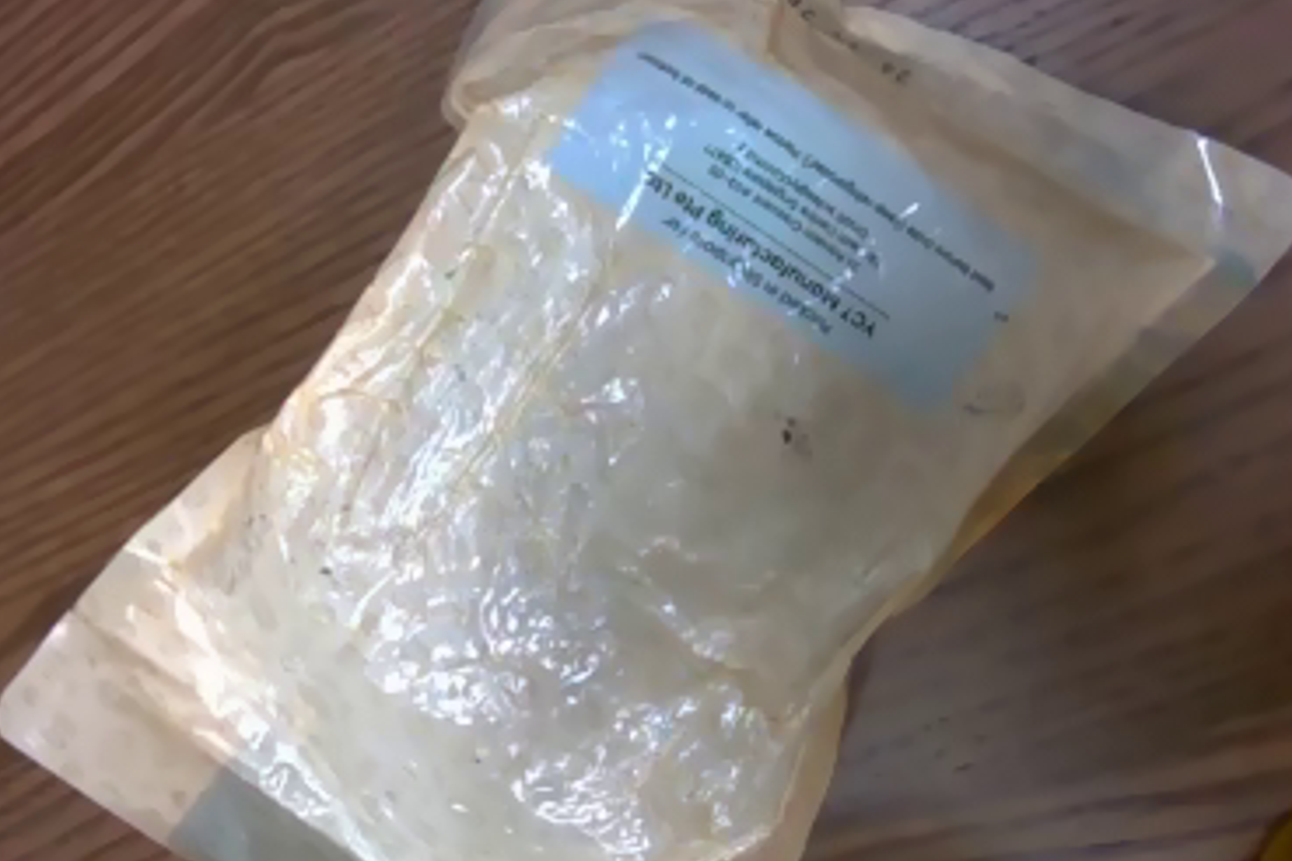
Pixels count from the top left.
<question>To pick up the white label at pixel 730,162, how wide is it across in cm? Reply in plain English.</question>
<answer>For the white label at pixel 730,162, the width is 3.2 cm.</answer>
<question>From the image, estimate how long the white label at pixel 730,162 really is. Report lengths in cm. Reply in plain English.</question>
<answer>The longest measurement of the white label at pixel 730,162 is around 7.6 cm.</answer>
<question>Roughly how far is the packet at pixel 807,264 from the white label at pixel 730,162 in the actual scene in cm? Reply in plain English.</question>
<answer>Between the packet at pixel 807,264 and the white label at pixel 730,162, the distance is 2.1 cm.</answer>
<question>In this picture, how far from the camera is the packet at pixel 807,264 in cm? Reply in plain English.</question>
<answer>The depth of the packet at pixel 807,264 is 18.7 cm.</answer>
